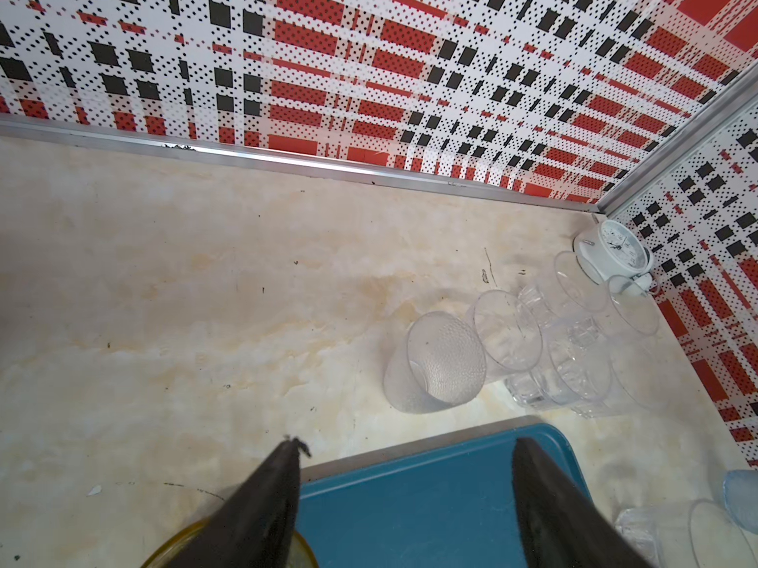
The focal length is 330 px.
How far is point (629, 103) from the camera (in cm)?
55.5
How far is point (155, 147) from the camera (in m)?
0.398
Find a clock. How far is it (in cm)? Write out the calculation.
Position in the image: (612, 253)
Edge pixels: (573, 246), (653, 258)
Apparent span = √((653 - 573)² + (258 - 246)²) = 81 px
Real span ≈ 14.0 cm
Distance from the camera = focal length · real span / apparent span = 330 · 14.0 / 81 = 57.0 cm
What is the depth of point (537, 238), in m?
0.583
